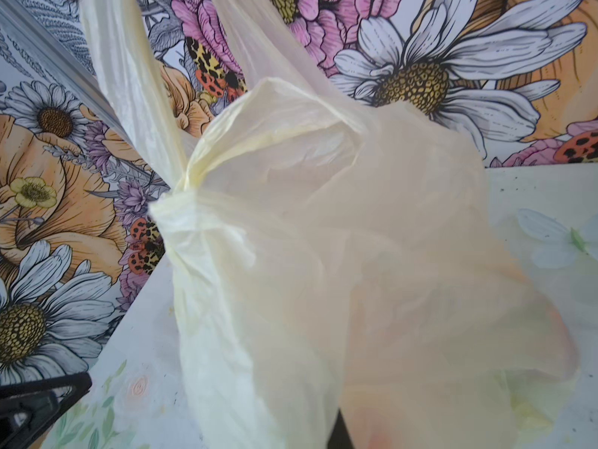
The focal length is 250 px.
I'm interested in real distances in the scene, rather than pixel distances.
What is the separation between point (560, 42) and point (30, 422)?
58.0 cm

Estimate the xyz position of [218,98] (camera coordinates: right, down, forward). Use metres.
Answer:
(-0.151, -0.220, 0.496)

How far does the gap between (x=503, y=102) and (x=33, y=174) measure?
2.671 ft

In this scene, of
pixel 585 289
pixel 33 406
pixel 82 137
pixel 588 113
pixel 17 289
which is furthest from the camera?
pixel 82 137

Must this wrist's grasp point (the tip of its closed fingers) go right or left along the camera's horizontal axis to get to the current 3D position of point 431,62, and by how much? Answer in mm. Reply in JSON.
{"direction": "right", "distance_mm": 161}

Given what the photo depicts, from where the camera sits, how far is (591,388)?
0.678 ft

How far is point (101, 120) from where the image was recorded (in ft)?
2.04

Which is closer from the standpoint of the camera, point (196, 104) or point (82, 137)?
point (196, 104)

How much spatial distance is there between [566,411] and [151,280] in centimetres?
73.0

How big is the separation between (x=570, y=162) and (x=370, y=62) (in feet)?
1.01

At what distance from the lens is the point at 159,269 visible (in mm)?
634

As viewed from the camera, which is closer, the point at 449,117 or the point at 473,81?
the point at 473,81

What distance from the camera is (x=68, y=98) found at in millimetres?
573

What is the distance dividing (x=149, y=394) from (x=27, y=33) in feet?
2.16

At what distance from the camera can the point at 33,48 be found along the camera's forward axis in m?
0.53

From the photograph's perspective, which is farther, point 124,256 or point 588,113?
point 124,256

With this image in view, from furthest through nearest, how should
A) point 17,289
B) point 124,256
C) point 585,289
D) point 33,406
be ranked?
point 124,256
point 17,289
point 585,289
point 33,406

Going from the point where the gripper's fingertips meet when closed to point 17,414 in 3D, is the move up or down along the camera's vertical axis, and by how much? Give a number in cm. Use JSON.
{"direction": "down", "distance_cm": 8.5}

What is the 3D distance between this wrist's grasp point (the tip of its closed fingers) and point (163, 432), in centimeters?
43.6

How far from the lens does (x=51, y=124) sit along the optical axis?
551mm

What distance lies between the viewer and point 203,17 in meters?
0.39

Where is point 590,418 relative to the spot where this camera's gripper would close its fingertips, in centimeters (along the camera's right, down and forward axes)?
(25.2, 10.2, 10.6)

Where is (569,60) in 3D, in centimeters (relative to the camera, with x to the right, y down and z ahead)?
(28.6, -16.2, 26.2)

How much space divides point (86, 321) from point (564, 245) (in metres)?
0.88

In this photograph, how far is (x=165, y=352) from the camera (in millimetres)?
474

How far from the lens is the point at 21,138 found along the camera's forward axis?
517mm

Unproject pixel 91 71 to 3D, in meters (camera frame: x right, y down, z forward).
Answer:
(-0.432, -0.298, 0.567)
